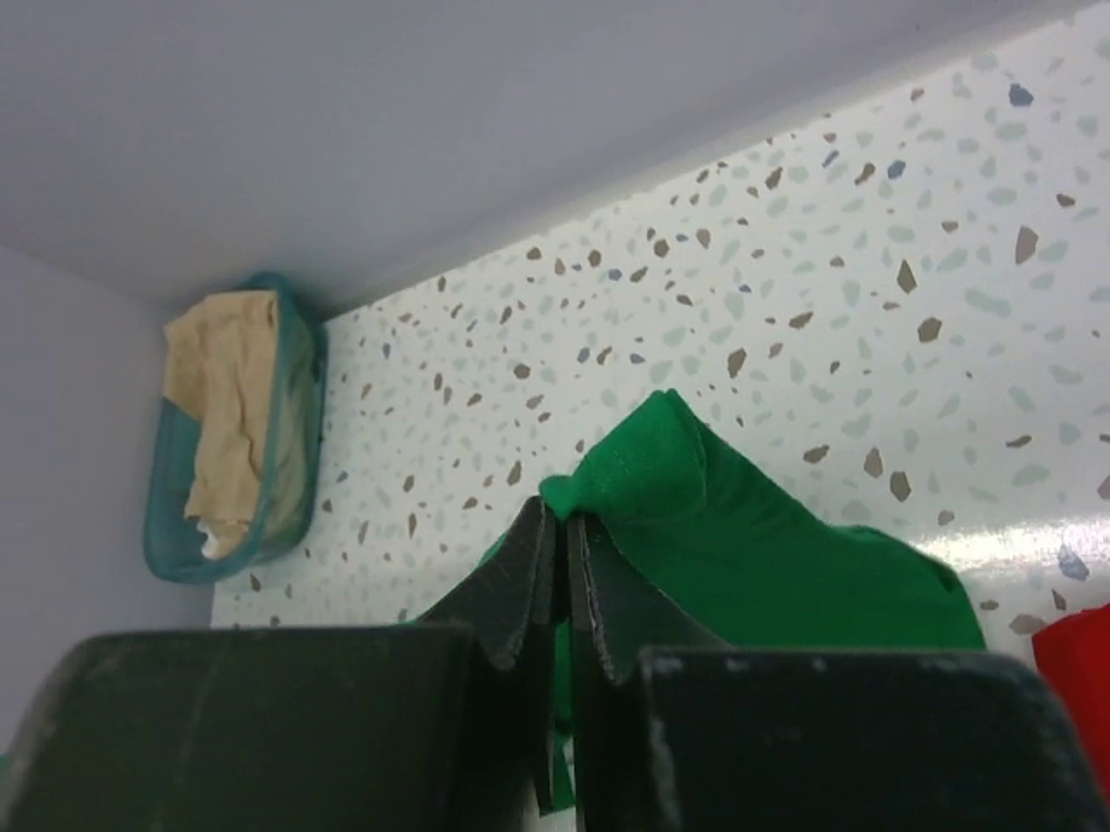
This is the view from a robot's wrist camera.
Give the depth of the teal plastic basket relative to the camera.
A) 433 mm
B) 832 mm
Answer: B
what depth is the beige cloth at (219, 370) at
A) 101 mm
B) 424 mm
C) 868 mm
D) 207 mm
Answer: C
